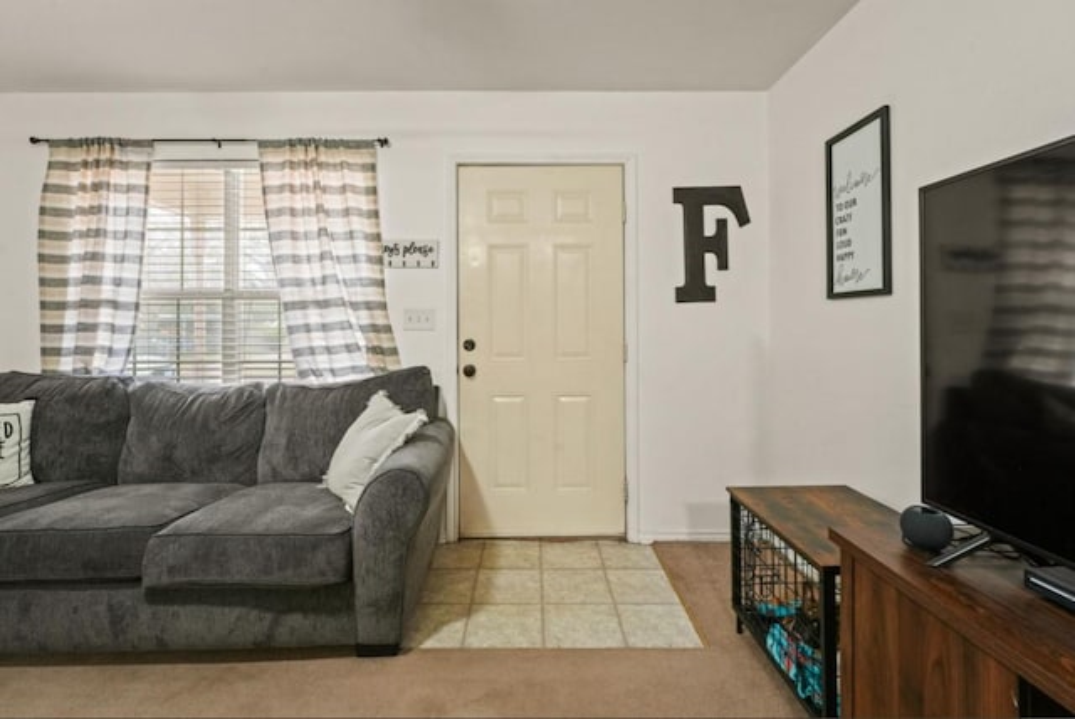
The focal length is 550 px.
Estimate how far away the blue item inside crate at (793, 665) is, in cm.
161.6
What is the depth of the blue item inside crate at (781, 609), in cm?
182.0
